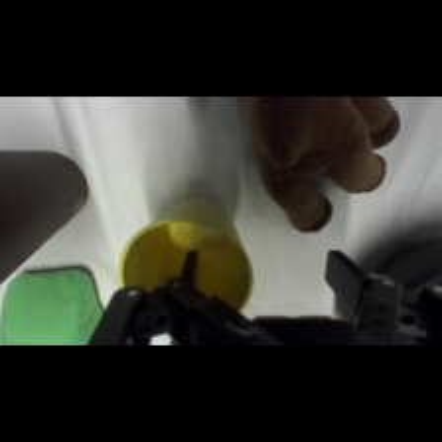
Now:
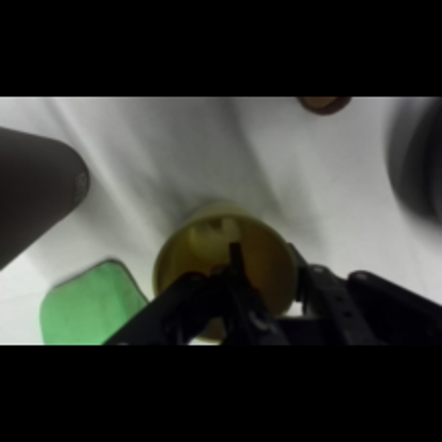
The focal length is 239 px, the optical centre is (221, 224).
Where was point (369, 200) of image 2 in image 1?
[314, 299]
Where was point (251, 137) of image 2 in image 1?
[237, 219]
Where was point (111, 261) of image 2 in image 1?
[82, 269]
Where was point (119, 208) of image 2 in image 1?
[105, 231]
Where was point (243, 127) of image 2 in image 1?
[234, 209]
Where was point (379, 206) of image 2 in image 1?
[320, 306]
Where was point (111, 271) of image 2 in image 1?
[79, 279]
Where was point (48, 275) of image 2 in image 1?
hidden
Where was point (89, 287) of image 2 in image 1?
[56, 287]
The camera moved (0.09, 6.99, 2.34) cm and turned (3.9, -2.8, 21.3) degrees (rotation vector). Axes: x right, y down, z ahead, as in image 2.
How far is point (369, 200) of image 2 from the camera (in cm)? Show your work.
Same point in image 1: (314, 299)
Lens distortion: small
Without the rotation = (314, 299) rotated by (-3.9, 2.8, -21.3) degrees = (354, 276)
Disparity in y = 276 - 200 = 76 px
Pixels from centre = 276 - 224 = 52 px
Depth = (focal length * move down - pixels from centre * move ahead) / disparity = (239 * 6.99 - 52 * 2.34) / 76 = (1670.61 - 121.68) / 76 = 1548.93 / 76 = 20.4 cm
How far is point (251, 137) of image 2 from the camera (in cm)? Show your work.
Same point in image 1: (237, 219)
Lens distortion: small
Without the rotation = (237, 219) rotated by (-3.9, 2.8, -21.3) degrees = (249, 227)
Disparity in y = 227 - 137 = 90 px
Pixels from centre = 227 - 224 = 3 px
Depth = (focal length * move down - pixels from centre * move ahead) / disparity = (239 * 6.99 - 3 * 2.34) / 90 = (1670.61 - 7.02) / 90 = 1663.59 / 90 = 18.5 cm
